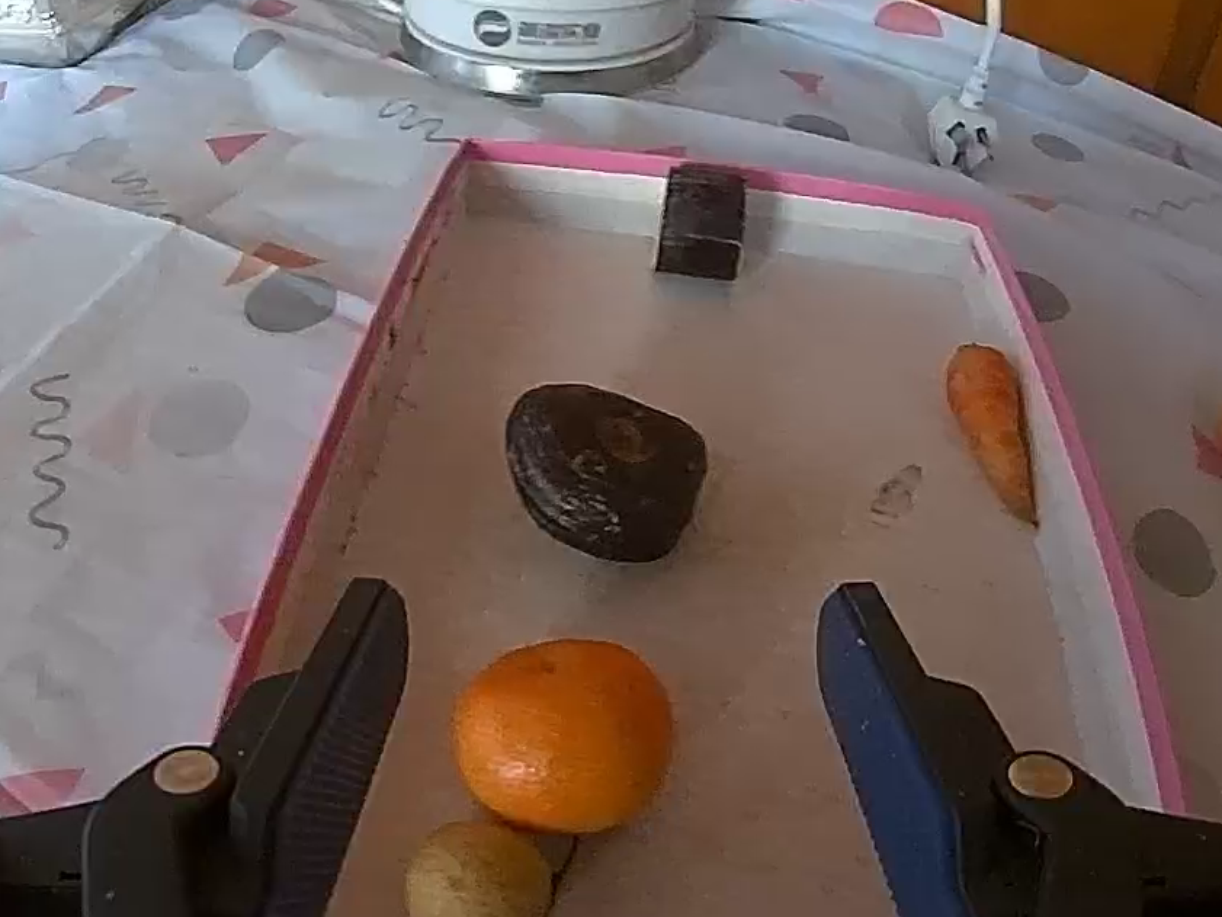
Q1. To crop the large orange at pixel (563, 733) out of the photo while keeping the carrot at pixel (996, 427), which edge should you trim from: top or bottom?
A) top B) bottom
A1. B

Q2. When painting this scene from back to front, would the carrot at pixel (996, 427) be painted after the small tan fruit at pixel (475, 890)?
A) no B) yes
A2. A

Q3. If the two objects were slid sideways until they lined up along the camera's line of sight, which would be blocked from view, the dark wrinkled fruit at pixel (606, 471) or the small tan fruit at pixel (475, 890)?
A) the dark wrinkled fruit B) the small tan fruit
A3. A

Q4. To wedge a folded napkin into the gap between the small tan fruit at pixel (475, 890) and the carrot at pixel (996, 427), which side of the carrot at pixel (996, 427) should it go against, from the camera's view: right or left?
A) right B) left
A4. B

